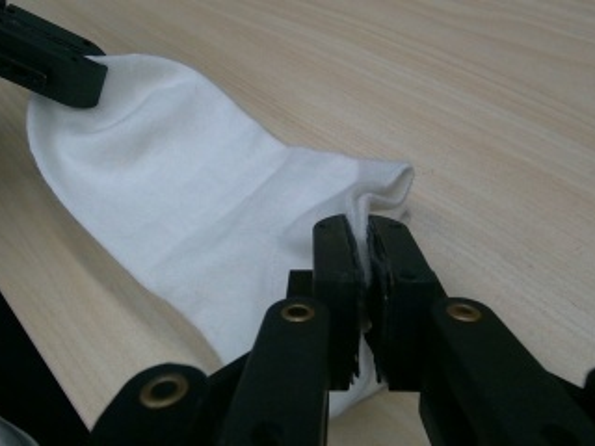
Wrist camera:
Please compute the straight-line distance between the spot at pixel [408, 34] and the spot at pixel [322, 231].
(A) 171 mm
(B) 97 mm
(A) 171 mm
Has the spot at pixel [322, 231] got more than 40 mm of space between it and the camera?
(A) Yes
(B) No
(A) Yes
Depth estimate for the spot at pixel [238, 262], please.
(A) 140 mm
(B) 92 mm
(A) 140 mm
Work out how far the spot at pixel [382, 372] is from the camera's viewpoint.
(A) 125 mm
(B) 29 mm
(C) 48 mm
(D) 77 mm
(D) 77 mm
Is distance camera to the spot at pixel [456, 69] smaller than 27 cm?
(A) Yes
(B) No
(A) Yes
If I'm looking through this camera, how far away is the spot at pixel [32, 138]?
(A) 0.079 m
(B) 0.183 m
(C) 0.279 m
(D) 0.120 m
(B) 0.183 m
